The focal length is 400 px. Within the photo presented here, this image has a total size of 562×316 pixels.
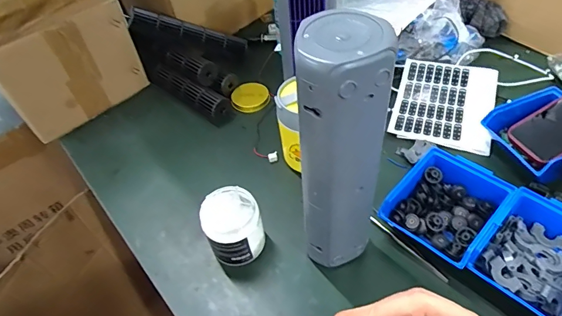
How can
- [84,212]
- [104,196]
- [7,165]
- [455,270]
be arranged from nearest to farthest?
[455,270]
[104,196]
[84,212]
[7,165]

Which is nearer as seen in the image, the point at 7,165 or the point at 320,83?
the point at 320,83

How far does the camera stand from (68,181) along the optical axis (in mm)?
1311

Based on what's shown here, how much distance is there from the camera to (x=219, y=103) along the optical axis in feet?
2.32

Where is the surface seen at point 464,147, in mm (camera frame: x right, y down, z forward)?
(290, -16, 627)

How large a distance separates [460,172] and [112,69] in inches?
24.77

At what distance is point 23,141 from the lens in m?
1.15

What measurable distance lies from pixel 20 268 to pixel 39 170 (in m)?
0.46

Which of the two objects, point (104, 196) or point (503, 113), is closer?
point (503, 113)

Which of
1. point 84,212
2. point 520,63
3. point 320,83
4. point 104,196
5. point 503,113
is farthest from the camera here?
point 84,212

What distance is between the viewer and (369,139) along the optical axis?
0.37 m

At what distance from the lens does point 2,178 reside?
116.4 cm

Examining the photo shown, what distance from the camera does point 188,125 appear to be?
718 millimetres

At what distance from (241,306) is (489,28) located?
2.281 ft

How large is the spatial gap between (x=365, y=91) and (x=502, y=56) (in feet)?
1.88

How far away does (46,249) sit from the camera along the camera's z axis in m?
0.92

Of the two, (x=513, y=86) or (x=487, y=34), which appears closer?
(x=513, y=86)

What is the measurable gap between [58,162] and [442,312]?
128.4 cm

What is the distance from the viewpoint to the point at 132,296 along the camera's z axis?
3.864ft

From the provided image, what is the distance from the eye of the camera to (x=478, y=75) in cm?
71.0

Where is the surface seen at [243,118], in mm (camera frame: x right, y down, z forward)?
(-67, -70, 717)

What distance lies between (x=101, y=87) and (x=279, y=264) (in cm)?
49.2

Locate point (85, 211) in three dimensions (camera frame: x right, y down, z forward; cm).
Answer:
(-47.1, 13.0, 95.9)
